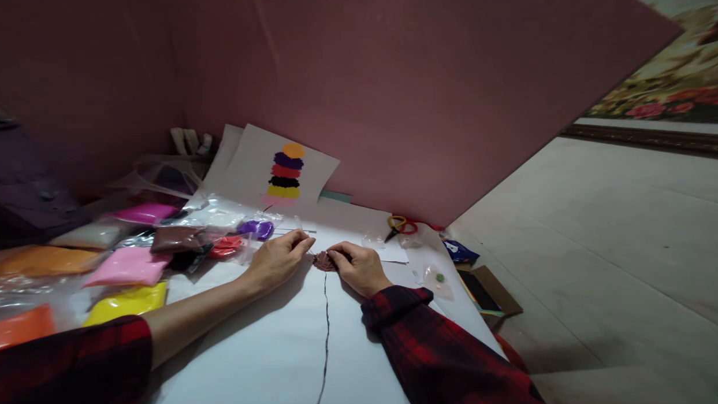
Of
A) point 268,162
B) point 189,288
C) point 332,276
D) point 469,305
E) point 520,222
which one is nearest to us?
point 189,288

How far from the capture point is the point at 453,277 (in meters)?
0.39

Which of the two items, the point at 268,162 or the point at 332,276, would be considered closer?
the point at 332,276

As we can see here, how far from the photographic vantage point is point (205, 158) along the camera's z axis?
38.7 centimetres

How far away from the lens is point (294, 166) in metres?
0.45

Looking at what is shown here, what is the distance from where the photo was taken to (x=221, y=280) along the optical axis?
0.24 metres

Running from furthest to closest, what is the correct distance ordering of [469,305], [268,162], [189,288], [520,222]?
[520,222] → [268,162] → [469,305] → [189,288]

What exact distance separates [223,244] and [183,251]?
0.167 feet

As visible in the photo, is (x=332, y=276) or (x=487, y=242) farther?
(x=487, y=242)

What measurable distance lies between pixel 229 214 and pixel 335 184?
0.26 m

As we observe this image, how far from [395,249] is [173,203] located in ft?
1.47

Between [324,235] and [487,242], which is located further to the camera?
[487,242]

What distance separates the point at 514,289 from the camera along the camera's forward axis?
119.1 centimetres

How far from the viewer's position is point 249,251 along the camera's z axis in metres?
0.28

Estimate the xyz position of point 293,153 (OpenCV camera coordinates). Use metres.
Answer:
(-0.157, -0.153, 0.429)

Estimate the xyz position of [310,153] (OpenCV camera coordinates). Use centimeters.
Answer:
(-11.9, -15.6, 43.6)

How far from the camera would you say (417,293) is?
10.21 inches

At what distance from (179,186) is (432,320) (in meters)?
0.51

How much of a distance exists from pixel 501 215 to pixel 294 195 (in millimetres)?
1540

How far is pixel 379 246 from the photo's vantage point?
401 mm

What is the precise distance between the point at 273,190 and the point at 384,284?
1.165ft

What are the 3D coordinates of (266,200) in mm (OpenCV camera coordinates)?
(-214, -6, 411)

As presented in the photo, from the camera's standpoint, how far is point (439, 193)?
52.5 cm
